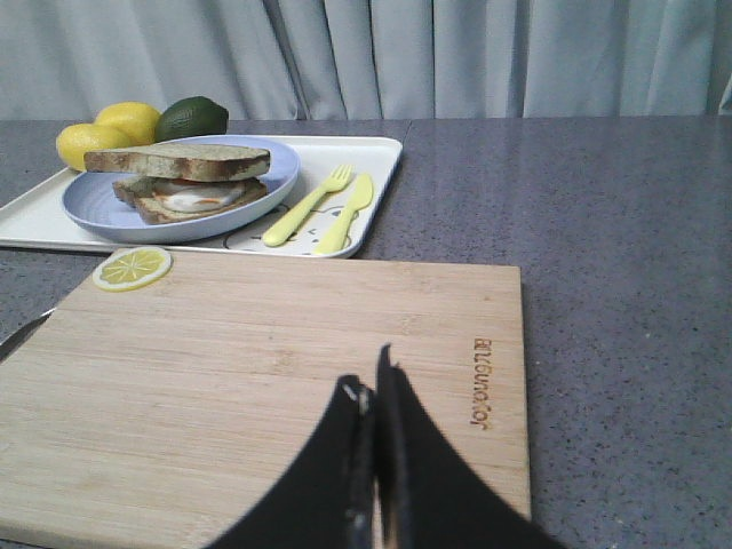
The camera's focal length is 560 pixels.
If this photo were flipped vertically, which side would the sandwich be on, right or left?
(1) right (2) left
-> 2
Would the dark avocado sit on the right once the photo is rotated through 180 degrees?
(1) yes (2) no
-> 1
